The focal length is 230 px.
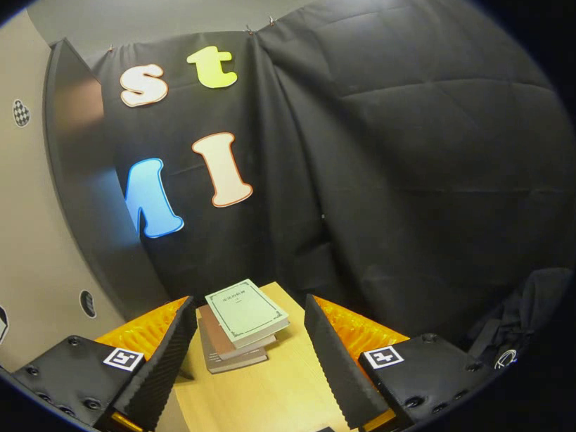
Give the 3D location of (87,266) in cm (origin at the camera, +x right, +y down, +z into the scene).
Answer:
(-28.0, 8.8, 21.6)

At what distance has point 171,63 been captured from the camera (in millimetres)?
614

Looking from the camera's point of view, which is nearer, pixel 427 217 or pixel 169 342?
pixel 169 342

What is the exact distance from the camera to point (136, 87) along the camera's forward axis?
55.4cm

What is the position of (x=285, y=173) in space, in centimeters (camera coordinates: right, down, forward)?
(-0.8, -18.4, 84.2)

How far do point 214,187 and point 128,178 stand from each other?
308 millimetres

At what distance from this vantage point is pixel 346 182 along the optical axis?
2.369ft

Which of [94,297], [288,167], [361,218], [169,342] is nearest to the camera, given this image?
[169,342]

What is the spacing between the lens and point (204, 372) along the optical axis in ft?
1.34

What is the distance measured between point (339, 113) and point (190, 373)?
3.194 feet

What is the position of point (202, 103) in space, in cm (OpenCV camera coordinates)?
(-30.7, -49.2, 70.6)

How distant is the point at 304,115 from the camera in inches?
29.75

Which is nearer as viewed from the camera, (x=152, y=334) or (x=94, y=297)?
(x=152, y=334)

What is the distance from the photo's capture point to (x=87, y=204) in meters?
0.26

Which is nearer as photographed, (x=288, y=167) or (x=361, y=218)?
(x=361, y=218)

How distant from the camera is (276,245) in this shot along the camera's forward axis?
87.9 cm

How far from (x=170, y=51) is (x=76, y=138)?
75.7 centimetres

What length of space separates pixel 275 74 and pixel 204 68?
1.000 feet

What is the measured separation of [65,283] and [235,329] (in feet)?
1.34

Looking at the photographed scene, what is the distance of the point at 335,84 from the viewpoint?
621 millimetres

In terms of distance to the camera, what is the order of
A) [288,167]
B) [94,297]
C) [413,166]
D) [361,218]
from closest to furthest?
[94,297]
[413,166]
[361,218]
[288,167]

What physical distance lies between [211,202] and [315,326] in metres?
0.70

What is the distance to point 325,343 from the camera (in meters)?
0.10
